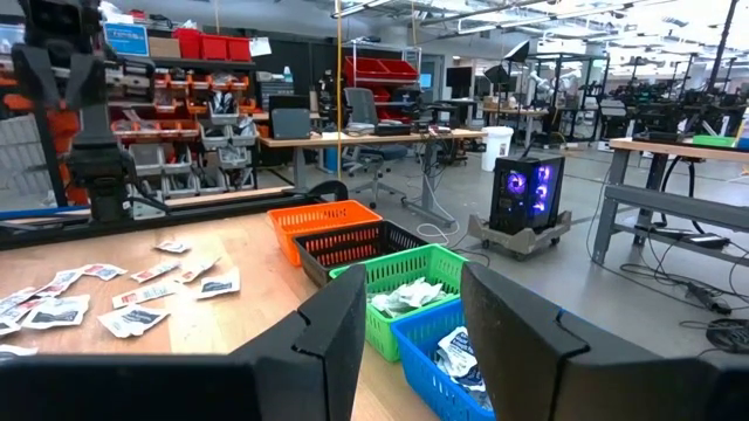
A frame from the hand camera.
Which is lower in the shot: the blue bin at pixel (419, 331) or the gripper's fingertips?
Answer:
The blue bin at pixel (419, 331)
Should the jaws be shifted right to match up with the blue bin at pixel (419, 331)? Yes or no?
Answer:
Yes
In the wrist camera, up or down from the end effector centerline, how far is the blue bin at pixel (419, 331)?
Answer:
Down: 15.6 cm
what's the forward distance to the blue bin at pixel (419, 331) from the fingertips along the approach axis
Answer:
Roughly 17.6 cm
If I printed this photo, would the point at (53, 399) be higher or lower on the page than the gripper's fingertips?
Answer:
Lower
